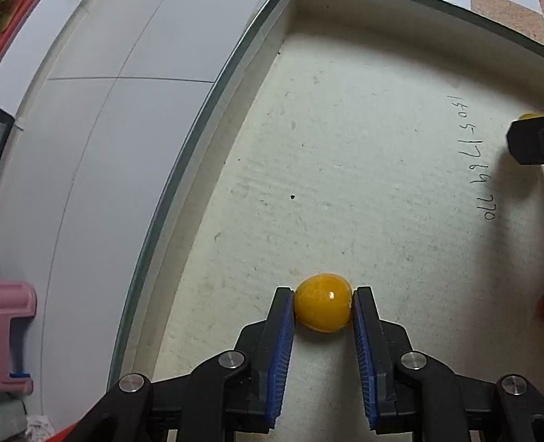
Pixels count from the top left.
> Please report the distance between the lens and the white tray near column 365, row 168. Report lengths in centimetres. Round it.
14cm
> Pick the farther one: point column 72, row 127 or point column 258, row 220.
Point column 72, row 127
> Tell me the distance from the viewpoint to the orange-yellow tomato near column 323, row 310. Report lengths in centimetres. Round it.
11cm
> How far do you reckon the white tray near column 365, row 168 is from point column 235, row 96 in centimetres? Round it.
6cm
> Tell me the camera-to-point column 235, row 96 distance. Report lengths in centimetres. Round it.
13cm
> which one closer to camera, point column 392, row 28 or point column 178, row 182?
Point column 178, row 182
